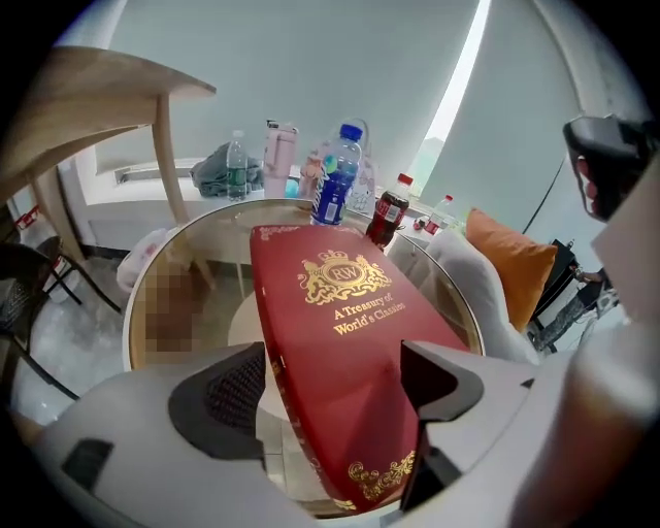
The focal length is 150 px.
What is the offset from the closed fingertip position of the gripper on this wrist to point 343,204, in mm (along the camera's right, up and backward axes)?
(14, 178, -199)

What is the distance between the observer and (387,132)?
569 mm

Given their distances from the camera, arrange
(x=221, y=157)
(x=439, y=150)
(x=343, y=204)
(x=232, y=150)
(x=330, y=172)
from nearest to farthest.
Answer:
(x=330, y=172)
(x=343, y=204)
(x=232, y=150)
(x=221, y=157)
(x=439, y=150)

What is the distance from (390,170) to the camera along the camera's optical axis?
711 mm

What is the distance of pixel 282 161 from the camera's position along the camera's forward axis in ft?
1.360

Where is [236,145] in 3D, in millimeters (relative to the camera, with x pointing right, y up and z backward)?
(-290, 360, -358)

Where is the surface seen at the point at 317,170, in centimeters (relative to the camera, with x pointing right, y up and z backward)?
(-5.0, 29.5, -44.3)

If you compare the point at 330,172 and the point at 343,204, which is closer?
the point at 330,172

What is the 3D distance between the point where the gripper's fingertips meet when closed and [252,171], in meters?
0.652

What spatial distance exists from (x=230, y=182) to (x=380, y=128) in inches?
25.90

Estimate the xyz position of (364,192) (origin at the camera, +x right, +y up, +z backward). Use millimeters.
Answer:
(132, 307, -616)

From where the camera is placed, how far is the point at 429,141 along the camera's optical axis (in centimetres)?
59.5

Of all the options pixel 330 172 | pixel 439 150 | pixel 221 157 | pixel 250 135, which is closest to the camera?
pixel 330 172

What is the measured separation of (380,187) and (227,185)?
28.32 inches

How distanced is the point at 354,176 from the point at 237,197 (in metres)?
0.410

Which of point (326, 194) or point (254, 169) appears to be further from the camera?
point (254, 169)

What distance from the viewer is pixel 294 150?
0.422m

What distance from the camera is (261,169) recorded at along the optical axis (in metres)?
0.545

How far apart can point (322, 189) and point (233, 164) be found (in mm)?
338

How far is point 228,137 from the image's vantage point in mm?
474

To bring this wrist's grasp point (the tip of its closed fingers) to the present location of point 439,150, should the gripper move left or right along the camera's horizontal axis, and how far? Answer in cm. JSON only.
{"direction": "right", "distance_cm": 52.2}

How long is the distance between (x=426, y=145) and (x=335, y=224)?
76.0cm

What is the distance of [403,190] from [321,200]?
6.55 inches

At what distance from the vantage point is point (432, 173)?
66.6 centimetres

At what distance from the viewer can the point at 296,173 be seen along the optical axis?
2.112ft

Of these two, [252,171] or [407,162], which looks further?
[407,162]
